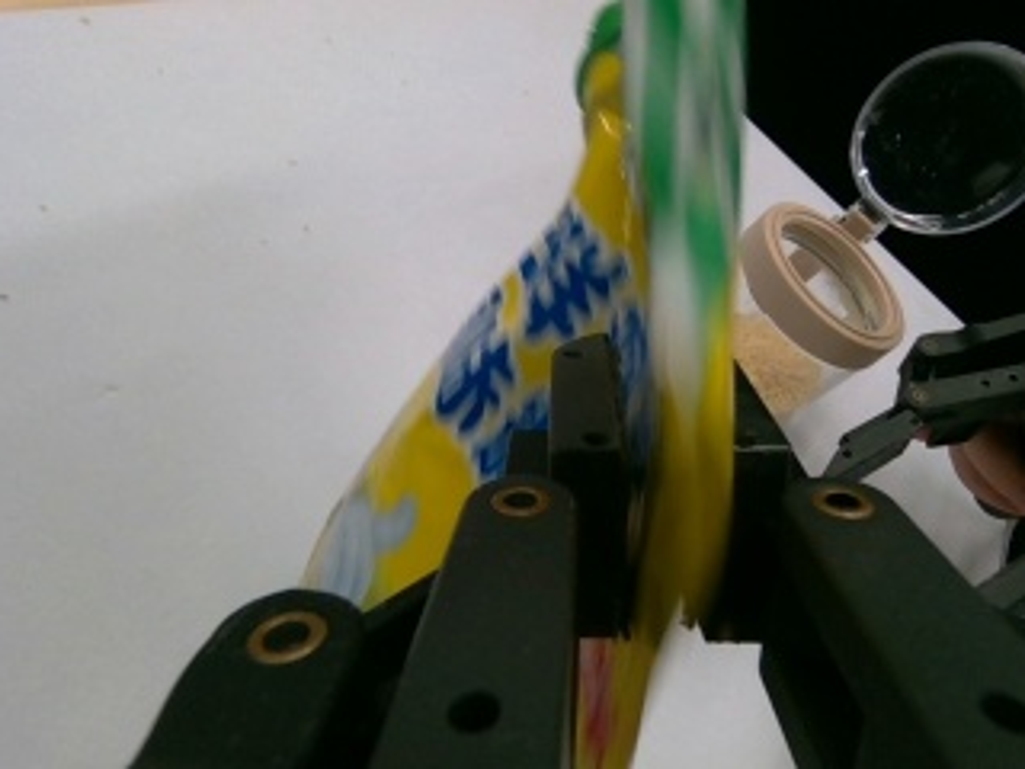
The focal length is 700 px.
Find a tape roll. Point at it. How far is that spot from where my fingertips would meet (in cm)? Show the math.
Where the fingertips would meet: pixel (629, 397), depth ≈ 11.2 cm
Tape roll: pixel (844, 341), depth ≈ 27.5 cm
Ahead = object depth − fingertip depth = 27.5 − 11.2 = 16.3 cm
Right of the fingertips ≈ 10.0 cm
Down from the fingertips ≈ -1.9 cm
Total distance = √(ahead² + right² + down²) = √(16.3² + 10.0² + (-1.9)²) = 19.2 cm
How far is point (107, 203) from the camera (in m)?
0.250
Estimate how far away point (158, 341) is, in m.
0.232
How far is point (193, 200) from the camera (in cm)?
26.9
